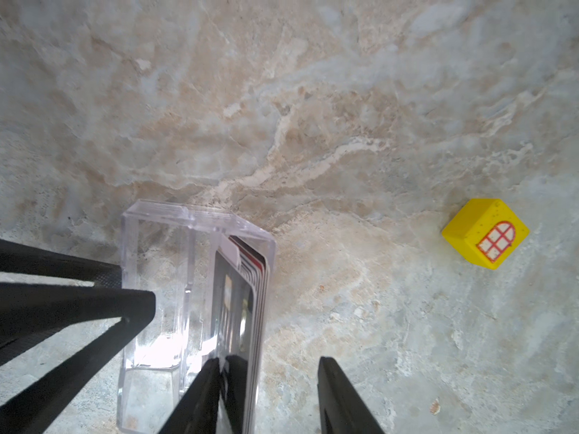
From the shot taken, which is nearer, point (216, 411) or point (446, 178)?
point (216, 411)

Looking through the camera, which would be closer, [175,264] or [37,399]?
[37,399]

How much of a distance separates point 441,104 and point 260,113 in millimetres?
112

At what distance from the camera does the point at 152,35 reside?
0.141 m

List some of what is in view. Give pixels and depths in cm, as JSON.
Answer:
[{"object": "small yellow painted block", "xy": [479, 225], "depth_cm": 15.2}, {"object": "marble-patterned tabletop", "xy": [309, 113], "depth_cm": 15.5}]

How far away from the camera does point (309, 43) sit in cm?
15.2

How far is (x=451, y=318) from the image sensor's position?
0.583 ft

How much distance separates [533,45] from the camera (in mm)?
168

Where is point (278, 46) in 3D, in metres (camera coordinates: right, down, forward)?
(-0.008, -0.093, 0.150)

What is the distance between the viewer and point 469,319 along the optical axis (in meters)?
0.179

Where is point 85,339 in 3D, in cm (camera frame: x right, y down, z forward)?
(-13.7, 7.6, 14.7)

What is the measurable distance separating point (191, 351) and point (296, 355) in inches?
2.87

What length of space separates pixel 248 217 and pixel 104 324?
0.117 m

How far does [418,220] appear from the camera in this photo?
169 mm

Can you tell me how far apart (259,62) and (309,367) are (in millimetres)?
189

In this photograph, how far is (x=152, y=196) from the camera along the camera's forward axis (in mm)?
147

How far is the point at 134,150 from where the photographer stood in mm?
144
